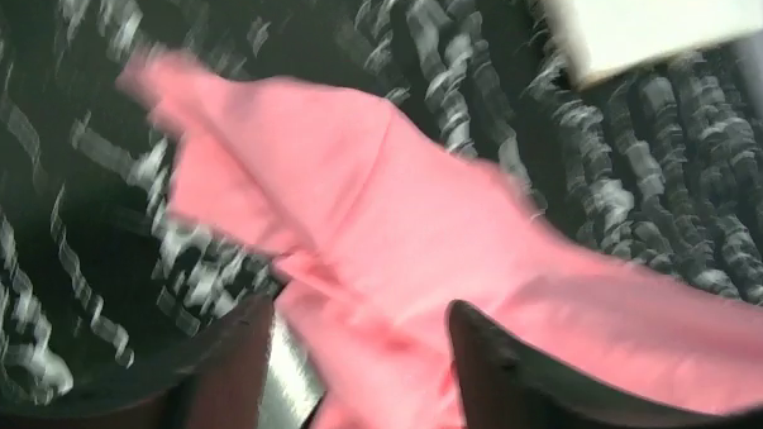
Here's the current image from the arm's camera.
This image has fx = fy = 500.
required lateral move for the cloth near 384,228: right
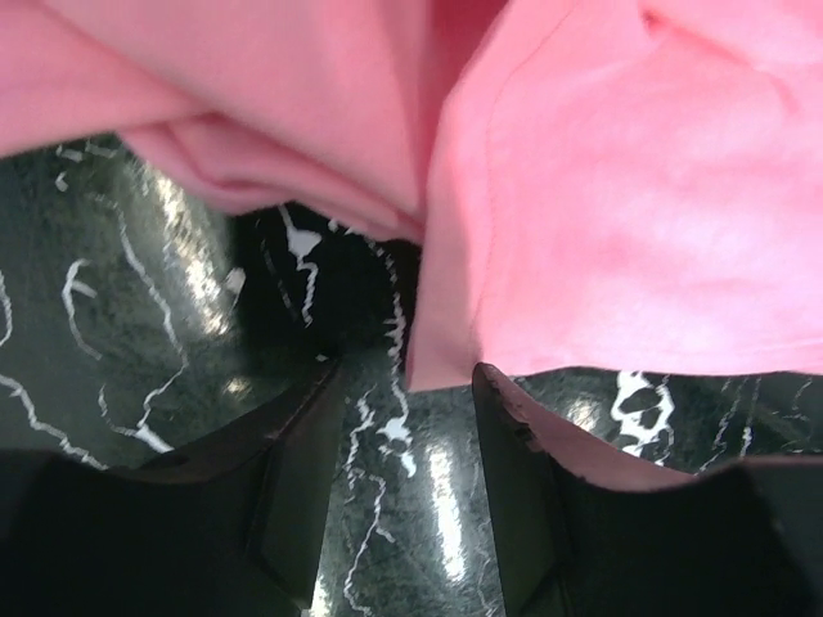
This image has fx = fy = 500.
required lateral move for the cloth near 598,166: right
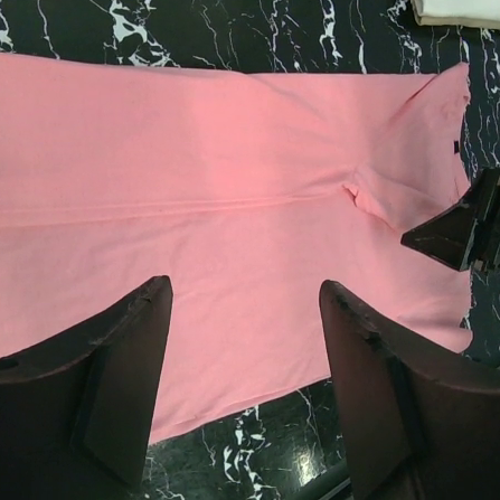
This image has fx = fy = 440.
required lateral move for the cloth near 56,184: left
